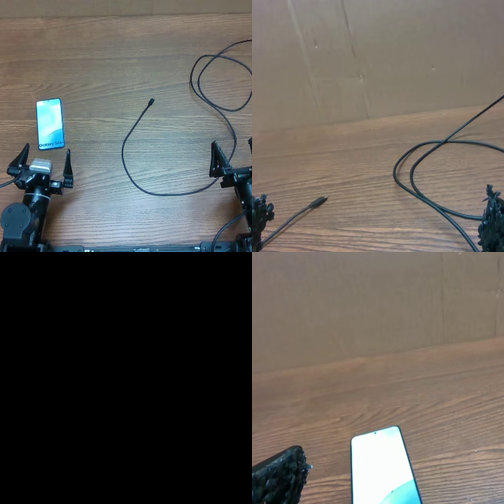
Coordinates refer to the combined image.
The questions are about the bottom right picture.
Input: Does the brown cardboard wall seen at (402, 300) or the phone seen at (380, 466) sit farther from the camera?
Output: The brown cardboard wall is further away.
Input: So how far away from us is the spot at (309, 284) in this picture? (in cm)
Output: Estimated at 56.0 cm.
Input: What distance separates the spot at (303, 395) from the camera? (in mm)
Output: Maybe 510 mm.
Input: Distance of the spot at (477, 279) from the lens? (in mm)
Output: It's roughly 534 mm from the lens.
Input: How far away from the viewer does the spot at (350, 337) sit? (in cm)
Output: About 61.2 cm.
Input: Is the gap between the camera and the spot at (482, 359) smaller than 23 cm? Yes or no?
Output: No.
